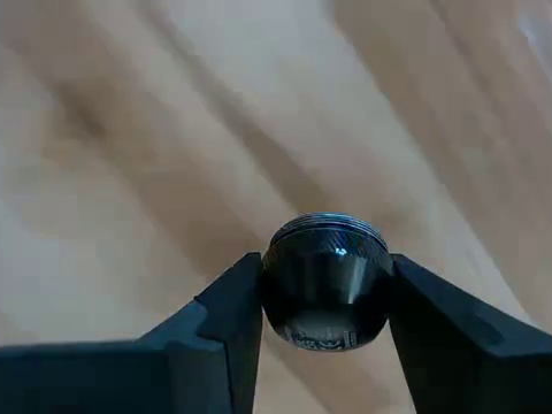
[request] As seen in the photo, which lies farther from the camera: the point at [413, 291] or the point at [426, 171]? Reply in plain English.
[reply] The point at [426, 171] is more distant.
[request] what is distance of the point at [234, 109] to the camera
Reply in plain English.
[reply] Somewhere near 4.6 in.
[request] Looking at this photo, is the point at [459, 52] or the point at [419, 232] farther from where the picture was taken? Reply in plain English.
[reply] My answer is the point at [419, 232].
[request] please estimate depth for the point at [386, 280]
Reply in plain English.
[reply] Maybe 3.6 in.
